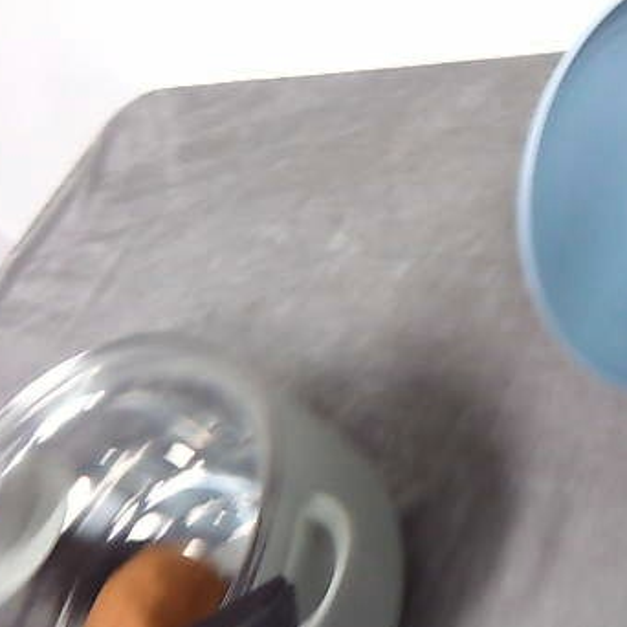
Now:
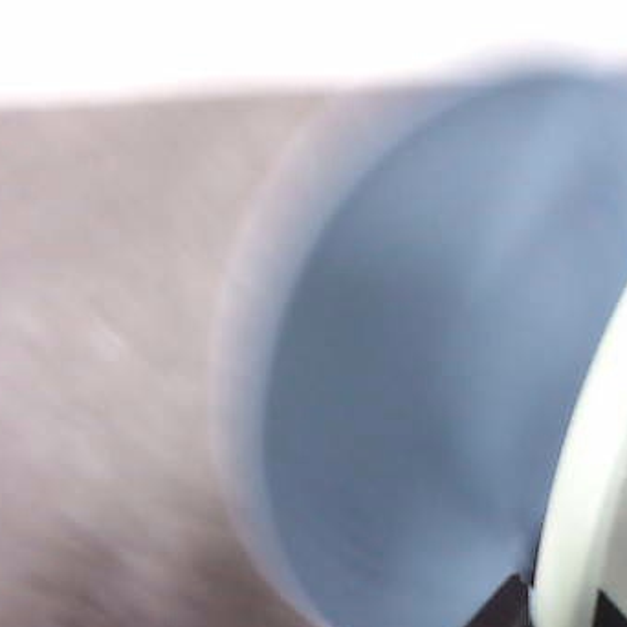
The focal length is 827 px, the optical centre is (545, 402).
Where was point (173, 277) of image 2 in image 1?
[382, 195]
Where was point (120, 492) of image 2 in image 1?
[346, 341]
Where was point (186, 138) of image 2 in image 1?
[390, 97]
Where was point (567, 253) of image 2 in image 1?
out of view
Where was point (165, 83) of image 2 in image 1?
[373, 58]
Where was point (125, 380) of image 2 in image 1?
[347, 266]
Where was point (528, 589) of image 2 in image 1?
on the gripper
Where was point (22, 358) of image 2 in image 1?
[263, 255]
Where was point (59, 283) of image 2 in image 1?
[290, 203]
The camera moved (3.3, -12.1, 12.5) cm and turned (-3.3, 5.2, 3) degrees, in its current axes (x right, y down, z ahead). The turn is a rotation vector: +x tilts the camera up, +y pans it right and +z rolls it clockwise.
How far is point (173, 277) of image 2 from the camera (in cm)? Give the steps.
Match in image 1: (382, 195)
Lens distortion: small
Corrected for the turn = (382, 195) rotated by (3.3, -5.2, -3) degrees = (287, 149)
Shift in y = 149 − 277 = -128 px
Pixels from centre = 149 − 402 = -253 px
Depth = (focal length × move down − pixels from centre × move ahead) / shift = (827 × (-12.1) − (-253) × 12.5) / (-128) = (-10006.7 − (-3162.5)) / (-128) = -6844.2 / (-128) = 53.5 cm
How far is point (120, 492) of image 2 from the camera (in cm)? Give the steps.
Match in image 1: (346, 341)
Lens distortion: small
Corrected for the turn = (346, 341) rotated by (3.3, -5.2, -3) degrees = (259, 303)
Shift in y = 303 − 492 = -189 px
Pixels from centre = 303 − 402 = -99 px
Depth = (focal length × move down − pixels from centre × move ahead) / shift = (827 × (-12.1) − (-99) × 12.5) / (-189) = (-10006.7 − (-1237.5)) / (-189) = -8769.2 / (-189) = 46.4 cm
